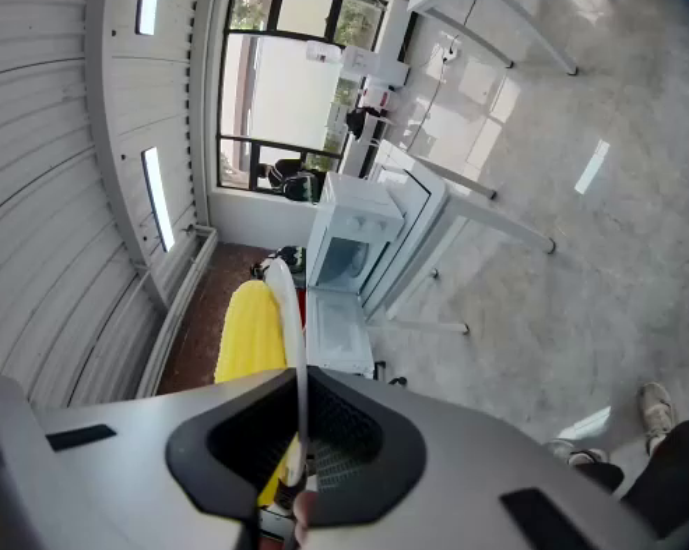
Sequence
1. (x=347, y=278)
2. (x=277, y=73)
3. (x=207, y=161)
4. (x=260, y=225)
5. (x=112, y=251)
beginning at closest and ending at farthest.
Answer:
(x=347, y=278), (x=112, y=251), (x=277, y=73), (x=207, y=161), (x=260, y=225)

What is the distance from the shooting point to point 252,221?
3.817 m

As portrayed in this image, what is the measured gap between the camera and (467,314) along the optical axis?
131.9 centimetres

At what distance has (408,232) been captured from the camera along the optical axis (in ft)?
2.286

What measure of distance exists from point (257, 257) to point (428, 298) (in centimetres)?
346.9

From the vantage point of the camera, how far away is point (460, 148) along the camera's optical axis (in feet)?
4.772

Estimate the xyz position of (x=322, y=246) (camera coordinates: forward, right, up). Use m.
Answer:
(0.775, -0.082, 0.107)

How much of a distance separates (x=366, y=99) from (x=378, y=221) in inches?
108.15

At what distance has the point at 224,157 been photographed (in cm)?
309.5

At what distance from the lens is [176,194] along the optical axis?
2492mm

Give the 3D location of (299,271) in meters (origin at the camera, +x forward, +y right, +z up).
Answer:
(2.693, -0.578, 0.044)

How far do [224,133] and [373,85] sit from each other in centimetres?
252.7

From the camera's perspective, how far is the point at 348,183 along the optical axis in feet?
2.546

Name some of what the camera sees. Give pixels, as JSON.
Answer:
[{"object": "plate", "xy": [289, 331]}, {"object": "corn", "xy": [252, 328]}]

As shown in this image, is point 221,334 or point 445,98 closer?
point 445,98

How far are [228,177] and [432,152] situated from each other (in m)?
3.496

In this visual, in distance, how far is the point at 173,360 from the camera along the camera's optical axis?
2.264 meters

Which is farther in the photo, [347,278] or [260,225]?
[260,225]
